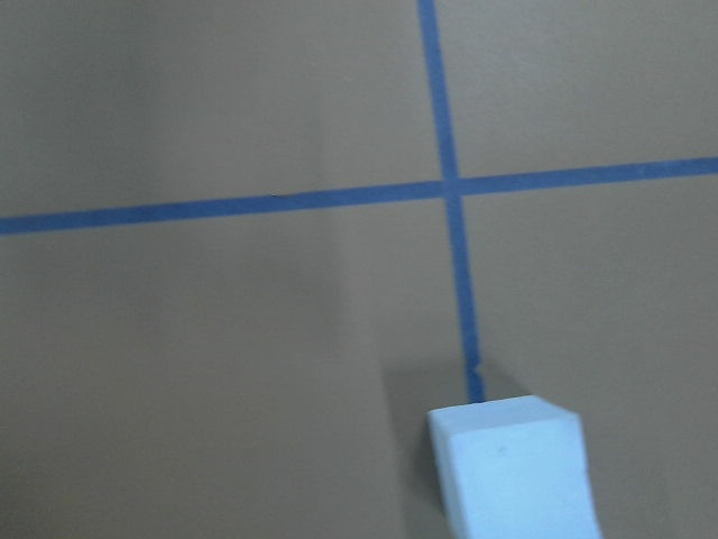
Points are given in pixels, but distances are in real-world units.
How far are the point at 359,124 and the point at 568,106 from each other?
0.119m

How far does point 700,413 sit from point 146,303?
1.018ft

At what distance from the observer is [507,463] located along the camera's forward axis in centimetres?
22.4

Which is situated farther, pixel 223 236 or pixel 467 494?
pixel 223 236

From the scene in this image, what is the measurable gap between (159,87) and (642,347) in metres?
0.305

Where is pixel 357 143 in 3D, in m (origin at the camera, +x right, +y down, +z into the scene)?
(-0.001, -0.072, 0.292)

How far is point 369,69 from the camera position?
11.59 inches

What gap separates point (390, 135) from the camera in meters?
0.292

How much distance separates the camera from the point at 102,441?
28.2cm

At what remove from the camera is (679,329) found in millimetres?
287

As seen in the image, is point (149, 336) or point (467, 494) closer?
point (467, 494)

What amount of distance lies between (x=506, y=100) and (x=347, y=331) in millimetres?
158

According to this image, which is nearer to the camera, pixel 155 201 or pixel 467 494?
pixel 467 494

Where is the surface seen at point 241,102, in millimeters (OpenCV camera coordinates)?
(-66, -95, 293)

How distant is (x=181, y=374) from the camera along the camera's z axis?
0.285 m

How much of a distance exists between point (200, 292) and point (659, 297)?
0.833ft

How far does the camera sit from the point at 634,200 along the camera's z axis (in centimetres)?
29.1

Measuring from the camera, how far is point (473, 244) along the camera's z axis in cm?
29.0

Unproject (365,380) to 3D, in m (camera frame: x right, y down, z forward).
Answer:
(0.003, 0.059, 0.285)

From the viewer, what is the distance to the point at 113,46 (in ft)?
0.965

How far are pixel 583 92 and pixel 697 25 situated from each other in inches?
3.08
